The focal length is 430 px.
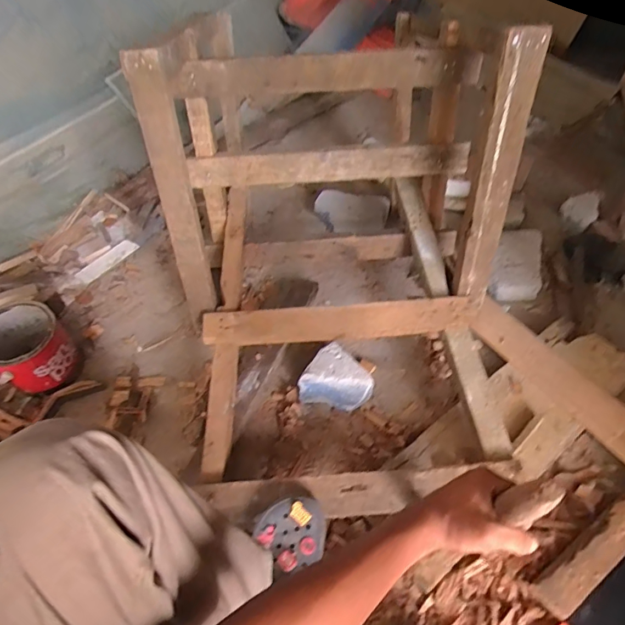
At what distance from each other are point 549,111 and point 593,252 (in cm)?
89.8

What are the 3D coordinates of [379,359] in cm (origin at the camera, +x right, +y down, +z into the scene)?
(15.2, 10.8, 96.7)

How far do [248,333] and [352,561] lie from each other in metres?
0.492

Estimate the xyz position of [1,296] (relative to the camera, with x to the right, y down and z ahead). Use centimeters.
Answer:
(-79.3, -4.0, 108.1)

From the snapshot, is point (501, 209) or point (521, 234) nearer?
point (501, 209)

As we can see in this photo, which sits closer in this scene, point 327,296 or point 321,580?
point 321,580

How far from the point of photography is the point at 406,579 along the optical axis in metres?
0.690

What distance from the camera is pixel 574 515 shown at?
751 millimetres

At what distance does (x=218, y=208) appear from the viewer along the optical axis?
92.7 centimetres

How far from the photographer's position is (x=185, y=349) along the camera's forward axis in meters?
0.998

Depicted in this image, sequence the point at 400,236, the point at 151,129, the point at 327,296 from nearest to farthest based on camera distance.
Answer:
the point at 151,129 → the point at 400,236 → the point at 327,296

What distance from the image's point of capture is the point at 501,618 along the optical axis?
0.647 metres

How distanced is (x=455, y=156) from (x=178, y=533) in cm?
81.7

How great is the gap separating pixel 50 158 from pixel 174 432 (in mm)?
968

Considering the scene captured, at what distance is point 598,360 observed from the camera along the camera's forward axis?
0.914 meters

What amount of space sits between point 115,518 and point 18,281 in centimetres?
104.3

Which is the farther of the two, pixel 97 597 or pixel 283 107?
pixel 283 107

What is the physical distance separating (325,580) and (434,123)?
80.7 cm

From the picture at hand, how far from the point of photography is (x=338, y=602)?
34.4cm

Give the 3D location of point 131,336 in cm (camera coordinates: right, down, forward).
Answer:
(-43.7, 5.8, 102.3)

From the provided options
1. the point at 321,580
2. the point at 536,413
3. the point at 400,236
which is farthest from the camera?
the point at 400,236

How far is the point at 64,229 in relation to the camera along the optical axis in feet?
4.001

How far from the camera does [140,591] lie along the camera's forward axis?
292 mm
